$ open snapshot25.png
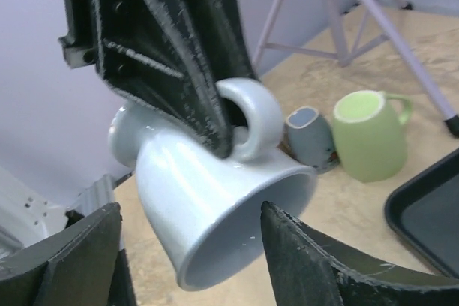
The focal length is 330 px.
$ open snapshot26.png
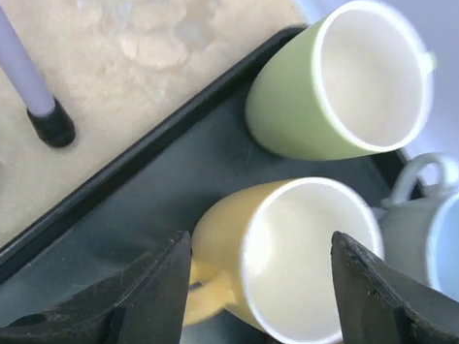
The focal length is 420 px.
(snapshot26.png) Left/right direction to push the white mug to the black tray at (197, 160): left.
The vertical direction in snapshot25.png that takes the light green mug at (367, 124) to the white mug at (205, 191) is down.
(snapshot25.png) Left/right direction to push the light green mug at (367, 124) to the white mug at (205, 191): left.
